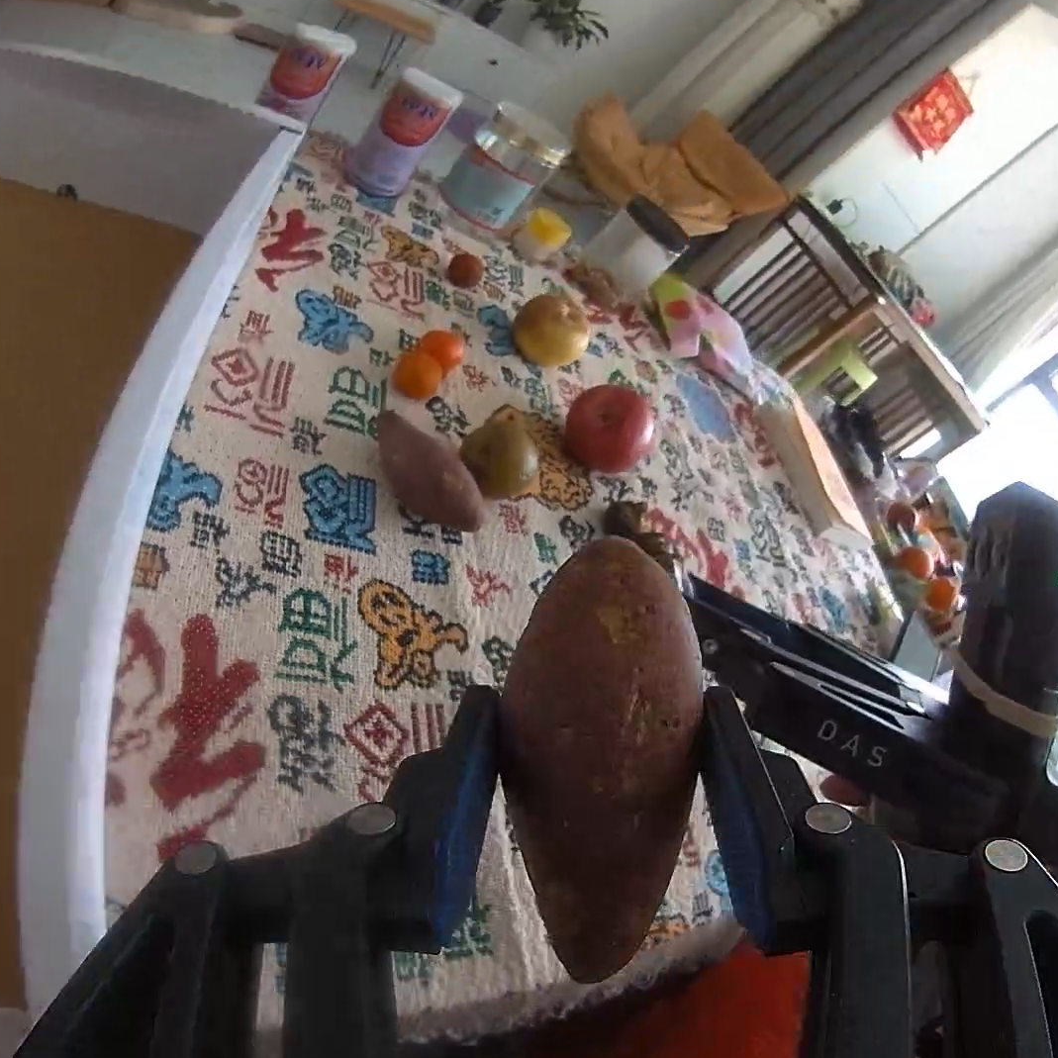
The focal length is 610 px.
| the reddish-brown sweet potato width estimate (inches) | 1.5 |
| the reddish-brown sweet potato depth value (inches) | 4.2 |
